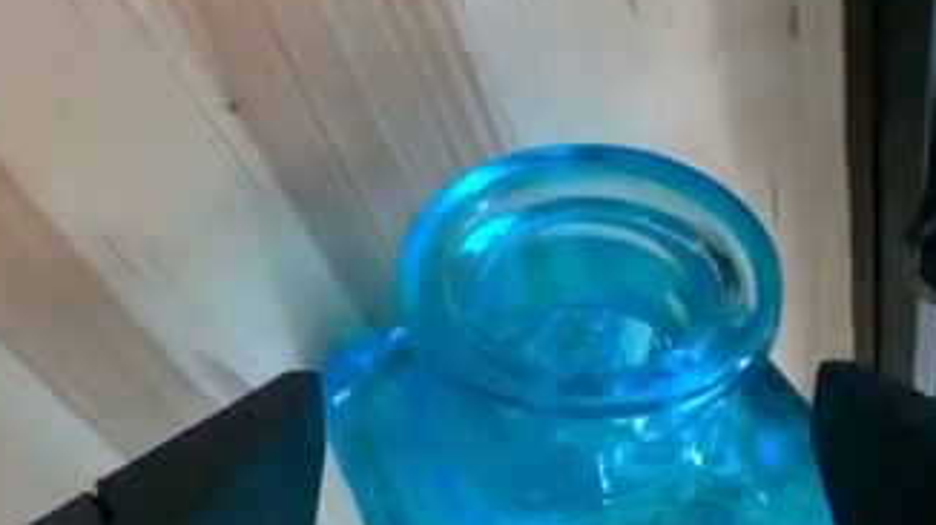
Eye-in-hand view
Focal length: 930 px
### In this image, is the blue vase less than 0.9 in from the tips of the fingers? True or false?
true

